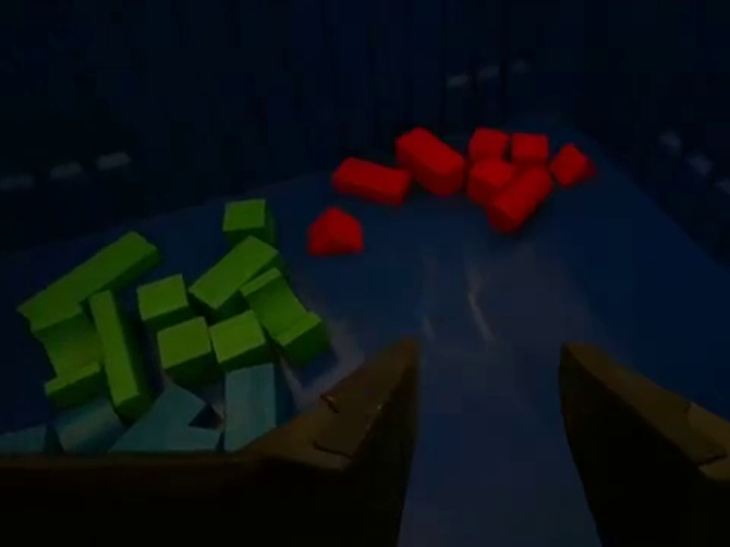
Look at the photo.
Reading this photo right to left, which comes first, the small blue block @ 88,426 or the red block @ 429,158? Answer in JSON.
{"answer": "the red block"}
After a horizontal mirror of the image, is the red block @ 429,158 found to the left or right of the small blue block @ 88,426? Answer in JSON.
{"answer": "left"}
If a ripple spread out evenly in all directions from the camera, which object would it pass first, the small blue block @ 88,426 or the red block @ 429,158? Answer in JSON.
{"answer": "the small blue block"}
